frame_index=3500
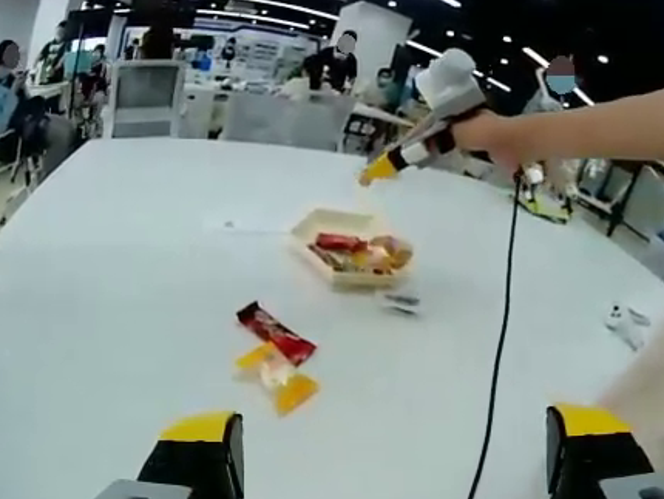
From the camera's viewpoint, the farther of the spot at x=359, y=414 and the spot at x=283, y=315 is the spot at x=283, y=315.
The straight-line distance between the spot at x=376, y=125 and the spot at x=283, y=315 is 152.7 in.
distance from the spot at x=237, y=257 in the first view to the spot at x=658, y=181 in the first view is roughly 242.8 in
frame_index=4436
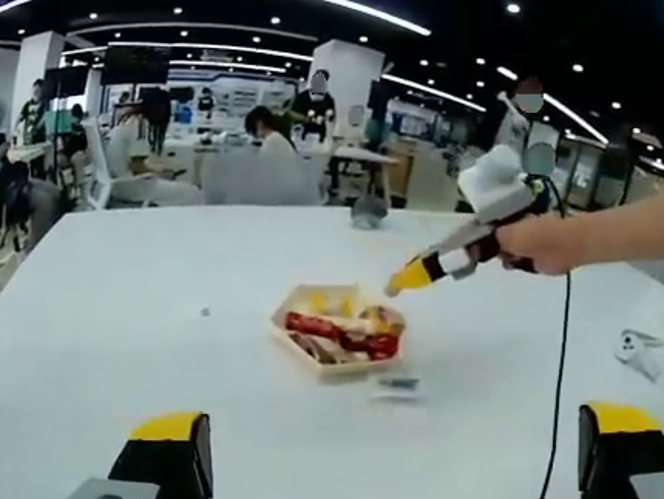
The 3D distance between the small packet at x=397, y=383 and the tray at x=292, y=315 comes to 7.5 in.
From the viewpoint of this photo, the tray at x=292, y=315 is 19.7 in away.
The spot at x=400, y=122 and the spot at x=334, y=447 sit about 223.1 in from each other.
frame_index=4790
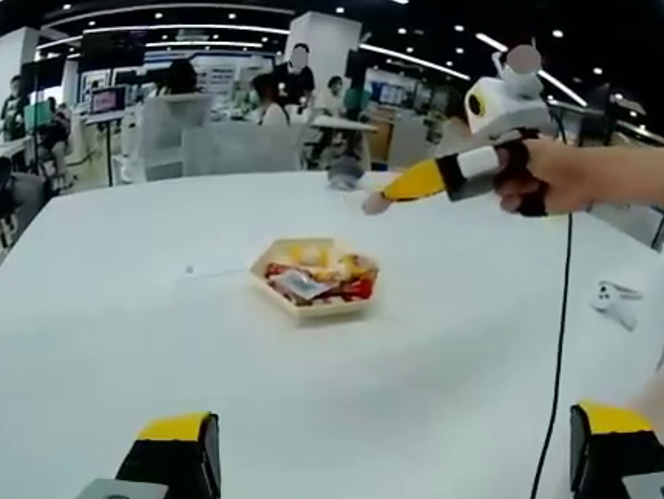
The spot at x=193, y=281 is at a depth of 19.9 in.
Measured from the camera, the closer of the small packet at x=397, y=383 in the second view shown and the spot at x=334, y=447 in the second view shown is the spot at x=334, y=447 in the second view shown.
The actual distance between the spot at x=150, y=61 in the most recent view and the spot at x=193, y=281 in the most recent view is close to 256.0 in.
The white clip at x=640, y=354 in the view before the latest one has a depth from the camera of 17.4 in.
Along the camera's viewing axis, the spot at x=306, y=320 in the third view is 17.9 in out.
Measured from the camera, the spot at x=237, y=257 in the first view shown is 19.1 in away.
